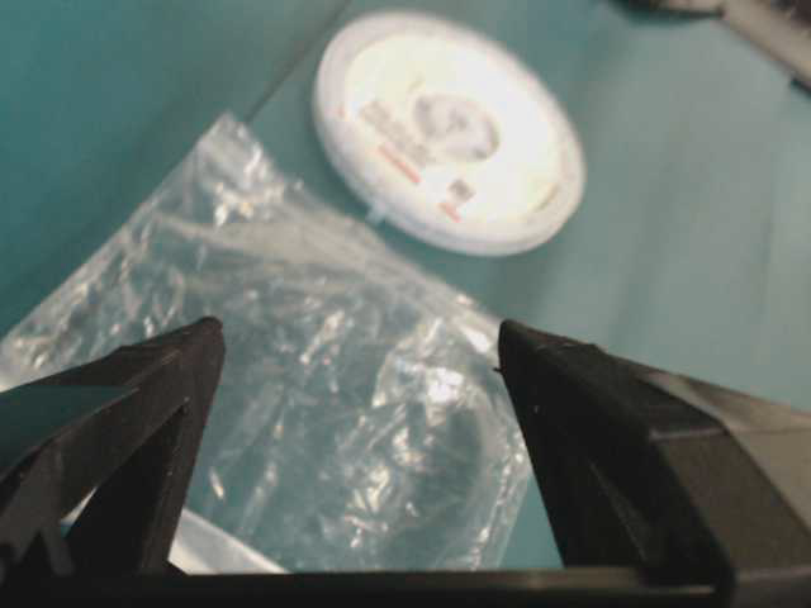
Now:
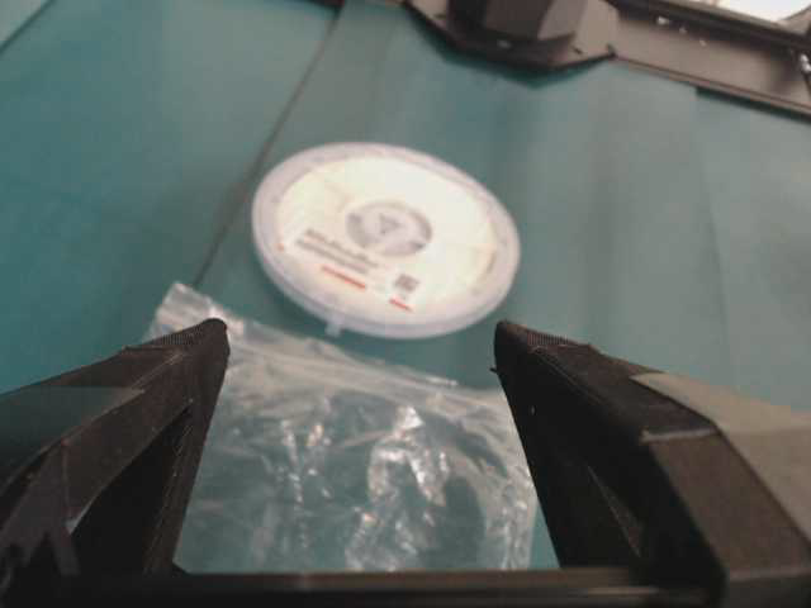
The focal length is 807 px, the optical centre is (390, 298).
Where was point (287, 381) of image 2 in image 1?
[317, 257]
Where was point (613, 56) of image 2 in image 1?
[720, 16]
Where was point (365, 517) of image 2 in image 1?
[366, 421]
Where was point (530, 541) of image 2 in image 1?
[524, 491]
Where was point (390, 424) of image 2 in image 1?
[412, 333]
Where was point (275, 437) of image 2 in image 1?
[295, 313]
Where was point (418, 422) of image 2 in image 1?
[440, 338]
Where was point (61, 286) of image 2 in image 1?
[100, 81]
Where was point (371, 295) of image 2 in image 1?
[423, 193]
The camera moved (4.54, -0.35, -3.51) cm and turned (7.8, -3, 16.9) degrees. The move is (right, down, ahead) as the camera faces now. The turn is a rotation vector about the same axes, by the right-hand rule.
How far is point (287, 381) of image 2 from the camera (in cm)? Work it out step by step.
Same point in image 1: (317, 257)
Lens distortion: small
Corrected for the turn = (317, 257) rotated by (-7.8, 3, -16.9) degrees = (366, 382)
Shift in x = 366 − 287 = 79 px
Pixels from centre = 366 − 390 = -24 px
Depth = (focal length × move right − pixels from centre × move ahead) ÷ shift = (807 × 4.54 − (-24) × (-3.51)) ÷ 79 = (3663.78 − 84.24) ÷ 79 = 3579.54 ÷ 79 = 45.3 cm
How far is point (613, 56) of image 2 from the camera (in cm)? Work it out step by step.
Same point in image 1: (720, 16)
Lens distortion: small
Corrected for the turn = (720, 16) rotated by (-7.8, 3, -16.9) degrees = (675, 42)
Shift in x = 675 − 613 = 62 px
Pixels from centre = 675 − 390 = 285 px
Depth = (focal length × move right − pixels from centre × move ahead) ÷ shift = (807 × 4.54 − 285 × (-3.51)) ÷ 62 = (3663.78 − (-1000.35)) ÷ 62 = 4664.13 ÷ 62 = 75.2 cm
